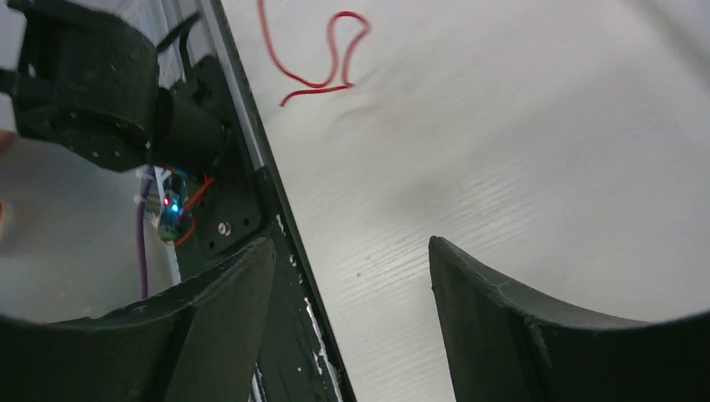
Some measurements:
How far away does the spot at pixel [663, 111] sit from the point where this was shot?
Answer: About 18.5 cm
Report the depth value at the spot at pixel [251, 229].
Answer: About 28.5 cm
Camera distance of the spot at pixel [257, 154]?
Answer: About 31.0 cm
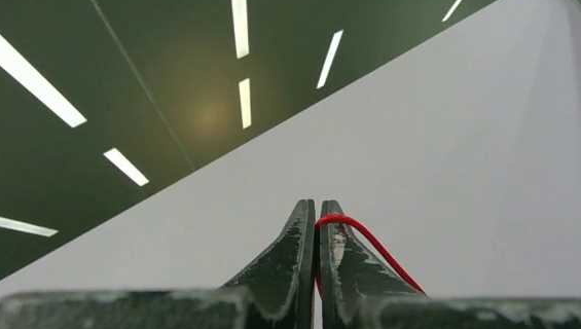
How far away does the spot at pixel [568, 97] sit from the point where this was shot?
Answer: About 80.0 cm
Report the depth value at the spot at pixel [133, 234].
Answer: About 75.2 cm
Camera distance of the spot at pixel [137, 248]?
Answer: About 74.4 cm
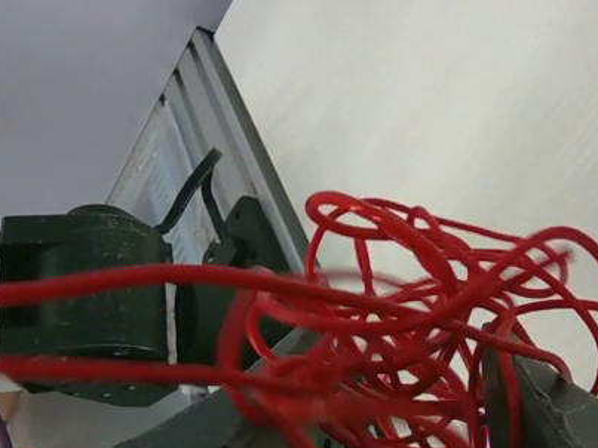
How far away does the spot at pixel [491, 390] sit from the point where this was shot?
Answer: About 12.7 cm
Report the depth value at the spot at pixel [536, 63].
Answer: About 27.6 cm
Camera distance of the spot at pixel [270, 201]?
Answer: About 43.2 cm
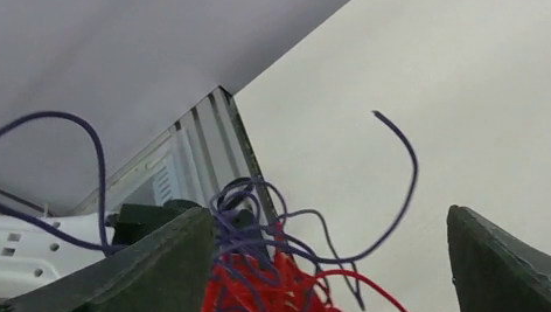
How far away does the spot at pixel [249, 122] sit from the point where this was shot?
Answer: About 59.1 cm
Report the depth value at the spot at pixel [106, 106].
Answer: About 65.0 cm
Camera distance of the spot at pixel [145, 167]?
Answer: About 67.3 cm
